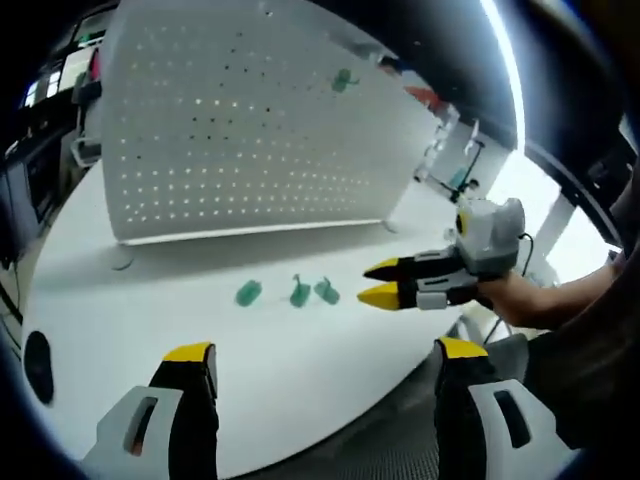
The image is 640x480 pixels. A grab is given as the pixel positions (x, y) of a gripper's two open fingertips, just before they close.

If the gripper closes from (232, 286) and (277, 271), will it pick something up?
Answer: No

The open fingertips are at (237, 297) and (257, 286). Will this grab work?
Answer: No

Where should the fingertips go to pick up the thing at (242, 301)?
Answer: [[223, 302], [271, 284]]

